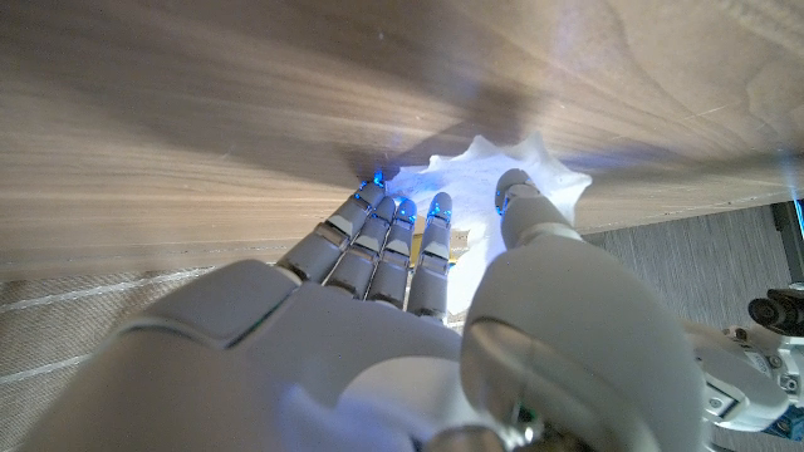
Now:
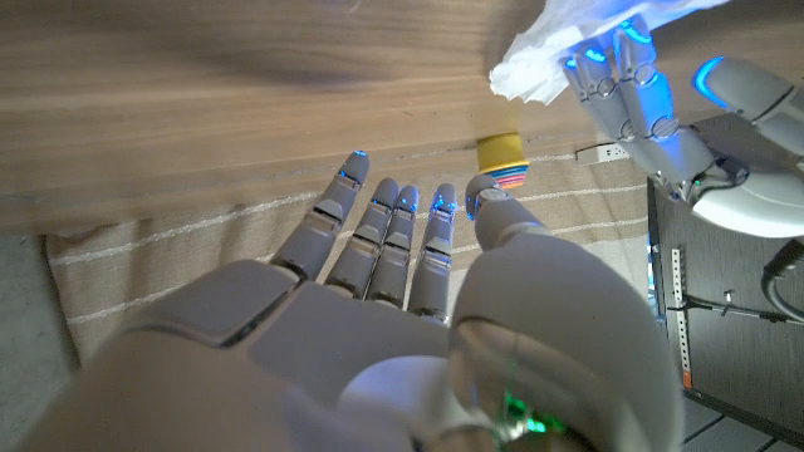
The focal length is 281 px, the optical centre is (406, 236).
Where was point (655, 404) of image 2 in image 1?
on the gripper
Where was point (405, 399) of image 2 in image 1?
moved
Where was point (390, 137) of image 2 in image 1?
hidden
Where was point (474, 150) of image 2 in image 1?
hidden
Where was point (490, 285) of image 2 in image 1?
on the gripper
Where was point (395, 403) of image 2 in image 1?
moved
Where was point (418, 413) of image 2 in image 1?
moved
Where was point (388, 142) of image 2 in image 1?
hidden
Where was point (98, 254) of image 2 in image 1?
out of view
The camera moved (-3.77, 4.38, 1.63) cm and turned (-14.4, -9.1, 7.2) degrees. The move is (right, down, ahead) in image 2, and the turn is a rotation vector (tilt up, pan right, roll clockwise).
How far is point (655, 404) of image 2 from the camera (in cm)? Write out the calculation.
Same point in image 1: it moves with the camera, so can't triangulate
Depth ≈ 4.8 cm
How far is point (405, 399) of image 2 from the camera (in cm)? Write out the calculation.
Same point in image 1: it moved, so can't triangulate
Depth ≈ 5.5 cm
